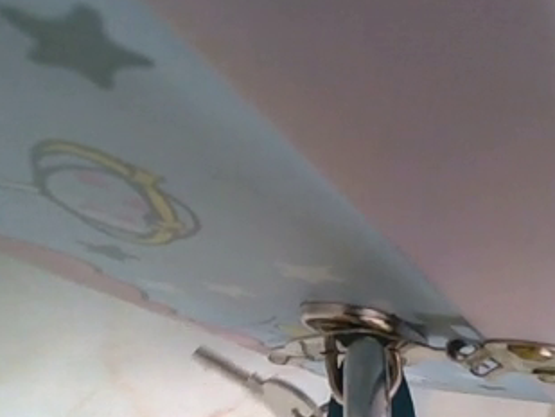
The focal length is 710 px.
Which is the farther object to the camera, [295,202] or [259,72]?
[295,202]

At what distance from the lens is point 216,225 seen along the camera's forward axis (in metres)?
0.085

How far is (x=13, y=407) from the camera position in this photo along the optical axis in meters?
0.133

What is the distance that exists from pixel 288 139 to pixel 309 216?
16mm

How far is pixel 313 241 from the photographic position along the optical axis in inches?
3.25

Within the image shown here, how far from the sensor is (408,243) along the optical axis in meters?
0.077

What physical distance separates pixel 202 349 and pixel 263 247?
0.300 ft

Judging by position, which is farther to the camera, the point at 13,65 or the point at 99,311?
the point at 99,311

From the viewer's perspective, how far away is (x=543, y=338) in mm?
103

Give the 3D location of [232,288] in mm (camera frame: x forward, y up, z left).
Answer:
(109, -12, 7)

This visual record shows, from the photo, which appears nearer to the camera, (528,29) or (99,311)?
(528,29)

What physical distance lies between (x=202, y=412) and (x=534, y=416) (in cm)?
42.3

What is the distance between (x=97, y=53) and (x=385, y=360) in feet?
0.177

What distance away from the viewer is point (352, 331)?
0.323 ft

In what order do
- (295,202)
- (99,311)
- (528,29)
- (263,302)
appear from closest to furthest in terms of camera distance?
(528,29)
(295,202)
(263,302)
(99,311)

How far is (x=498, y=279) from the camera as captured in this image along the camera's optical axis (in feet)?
0.271

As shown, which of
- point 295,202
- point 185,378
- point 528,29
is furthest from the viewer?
point 185,378

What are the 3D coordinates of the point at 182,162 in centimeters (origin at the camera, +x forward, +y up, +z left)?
(7.0, 0.4, 0.9)

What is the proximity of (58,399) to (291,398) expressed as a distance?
88 millimetres

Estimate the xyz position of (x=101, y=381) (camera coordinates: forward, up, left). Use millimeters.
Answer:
(149, -36, 36)

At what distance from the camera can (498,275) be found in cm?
8.1

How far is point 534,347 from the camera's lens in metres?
0.109

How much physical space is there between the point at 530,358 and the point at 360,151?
0.072 meters
